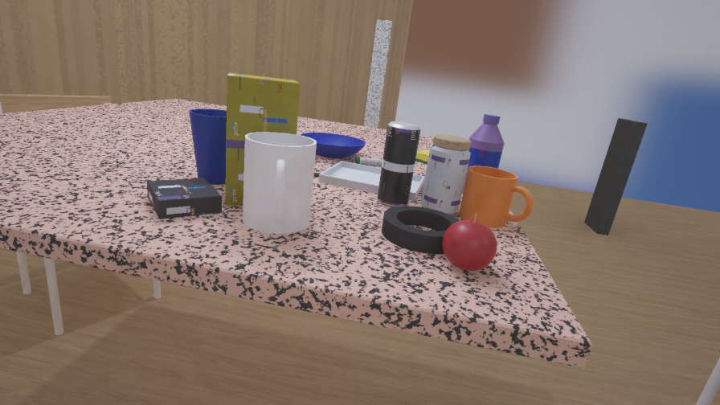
Distance (the mug at pixel 265,177, the tray at pixel 362,176): 35.0 centimeters
range to the tray at pixel 362,176: 80.6 centimeters
d(pixel 209,349, pixel 344,166): 110.3 centimeters
direct distance pixel 714,358–pixel 479,262: 225.7 centimeters
pixel 714,358 compared to the mug at pixel 265,177, nearer: the mug at pixel 265,177
